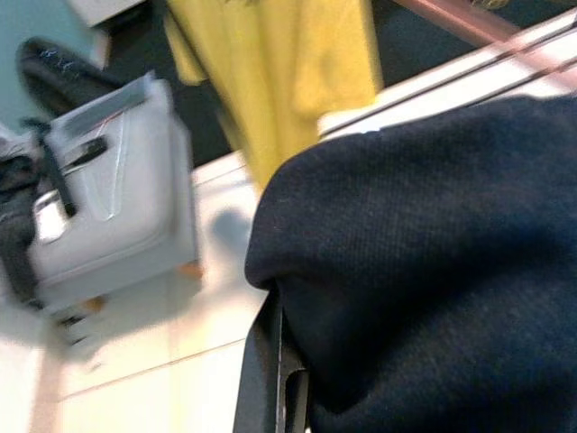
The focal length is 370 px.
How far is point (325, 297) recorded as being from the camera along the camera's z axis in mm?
66

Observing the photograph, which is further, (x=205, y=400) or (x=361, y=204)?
(x=205, y=400)

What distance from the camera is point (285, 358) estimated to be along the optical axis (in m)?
0.070

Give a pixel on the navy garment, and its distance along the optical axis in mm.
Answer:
[434, 262], 58 mm

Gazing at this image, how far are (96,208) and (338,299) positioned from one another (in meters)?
0.817

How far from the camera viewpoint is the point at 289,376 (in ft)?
0.232

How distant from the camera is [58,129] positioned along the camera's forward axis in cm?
95.8

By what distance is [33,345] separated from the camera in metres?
0.936

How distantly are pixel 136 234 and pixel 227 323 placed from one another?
1.105 feet

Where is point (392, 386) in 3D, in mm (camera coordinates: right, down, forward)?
(17, 29, 62)

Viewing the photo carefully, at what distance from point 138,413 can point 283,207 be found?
995 mm

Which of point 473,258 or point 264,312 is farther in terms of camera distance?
point 264,312

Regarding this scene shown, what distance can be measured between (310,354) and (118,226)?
0.749 meters

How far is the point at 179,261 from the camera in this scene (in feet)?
2.784

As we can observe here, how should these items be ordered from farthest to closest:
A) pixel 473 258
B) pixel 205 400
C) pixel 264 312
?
1. pixel 205 400
2. pixel 264 312
3. pixel 473 258

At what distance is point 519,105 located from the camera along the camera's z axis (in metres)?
0.063

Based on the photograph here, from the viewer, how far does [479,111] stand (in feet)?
0.205

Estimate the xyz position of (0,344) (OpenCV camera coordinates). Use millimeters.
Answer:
(-690, 308, 867)
